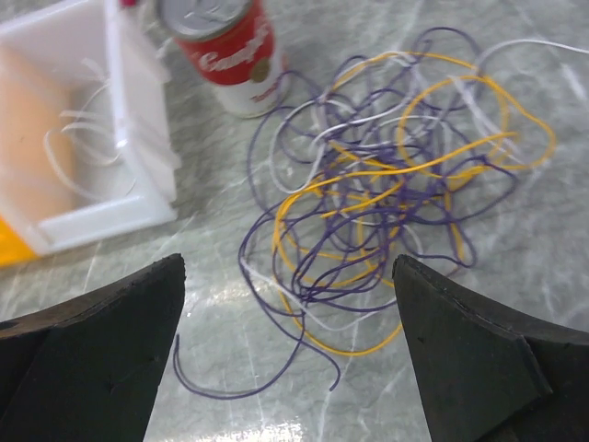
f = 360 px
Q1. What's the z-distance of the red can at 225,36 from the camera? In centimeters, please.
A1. 22.2cm

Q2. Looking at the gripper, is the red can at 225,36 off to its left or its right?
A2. Left

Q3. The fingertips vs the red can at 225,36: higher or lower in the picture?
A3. Lower

